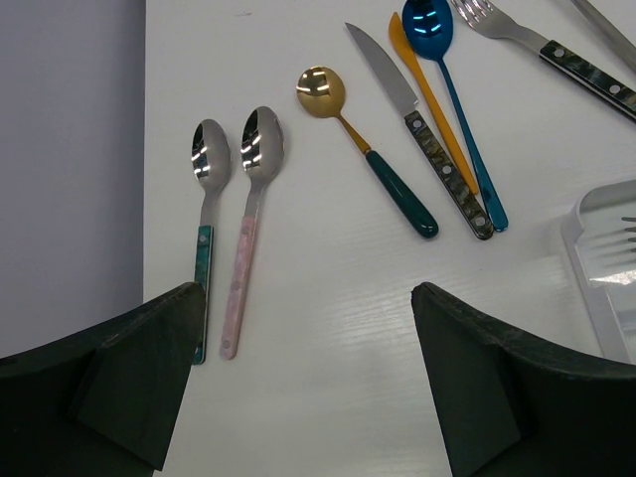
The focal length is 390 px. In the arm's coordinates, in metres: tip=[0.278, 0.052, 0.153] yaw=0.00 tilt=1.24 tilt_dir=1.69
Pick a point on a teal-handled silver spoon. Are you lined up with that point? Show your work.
Teal-handled silver spoon: pixel (210, 159)
Where the gripper would land if it went straight down: (380, 328)
Error right in the picture: about -0.135 m
Error up in the picture: about 0.148 m
Picture right, in the arm's axes = (cos(yaw), sin(yaw)) = (cos(0.00), sin(0.00)) = (1.000, 0.000)
Picture up, in the arm's axes = (-sin(yaw), cos(yaw)) = (0.000, 1.000)
Move = error right * picture right + error up * picture up = -0.135 * (1.000, 0.000) + 0.148 * (0.000, 1.000) = (-0.135, 0.148) m
Target = tip + move = (0.278, 0.052) + (-0.135, 0.148) = (0.143, 0.200) m
Distance to move = sqrt((-0.135)^2 + 0.148^2) = 0.200 m
Lined up (within 0.02 m)? 0.200 >= 0.02, so no
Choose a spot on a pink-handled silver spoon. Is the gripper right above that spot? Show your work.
Pink-handled silver spoon: pixel (261, 144)
Where the gripper would land if it went straight down: (380, 328)
Error right in the picture: about -0.085 m
Error up in the picture: about 0.151 m
Picture right, in the arm's axes = (cos(yaw), sin(yaw)) = (cos(0.00), sin(0.00)) = (1.000, 0.000)
Picture up, in the arm's axes = (-sin(yaw), cos(yaw)) = (0.000, 1.000)
Move = error right * picture right + error up * picture up = -0.085 * (1.000, 0.000) + 0.151 * (0.000, 1.000) = (-0.085, 0.151) m
Target = tip + move = (0.278, 0.052) + (-0.085, 0.151) = (0.193, 0.203) m
Distance to move = sqrt((-0.085)^2 + 0.151^2) = 0.173 m
Lined up (within 0.02 m)? 0.173 >= 0.02, so no
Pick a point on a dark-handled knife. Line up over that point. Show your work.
Dark-handled knife: pixel (392, 74)
Where the gripper would land if it went straight down: (380, 328)
Error right in the picture: about 0.025 m
Error up in the picture: about 0.210 m
Picture right, in the arm's axes = (cos(yaw), sin(yaw)) = (cos(0.00), sin(0.00)) = (1.000, 0.000)
Picture up, in the arm's axes = (-sin(yaw), cos(yaw)) = (0.000, 1.000)
Move = error right * picture right + error up * picture up = 0.025 * (1.000, 0.000) + 0.210 * (0.000, 1.000) = (0.025, 0.210) m
Target = tip + move = (0.278, 0.052) + (0.025, 0.210) = (0.303, 0.262) m
Distance to move = sqrt(0.025^2 + 0.210^2) = 0.211 m
Lined up before moving (within 0.02 m)? 0.211 >= 0.02, so no
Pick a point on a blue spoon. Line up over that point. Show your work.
Blue spoon: pixel (429, 26)
Where the gripper would land if it went straight down: (380, 328)
Error right in the picture: about 0.060 m
Error up in the picture: about 0.234 m
Picture right, in the arm's axes = (cos(yaw), sin(yaw)) = (cos(0.00), sin(0.00)) = (1.000, 0.000)
Picture up, in the arm's axes = (-sin(yaw), cos(yaw)) = (0.000, 1.000)
Move = error right * picture right + error up * picture up = 0.060 * (1.000, 0.000) + 0.234 * (0.000, 1.000) = (0.060, 0.234) m
Target = tip + move = (0.278, 0.052) + (0.060, 0.234) = (0.338, 0.286) m
Distance to move = sqrt(0.060^2 + 0.234^2) = 0.242 m
Lined up before moving (within 0.02 m)? 0.242 >= 0.02, so no
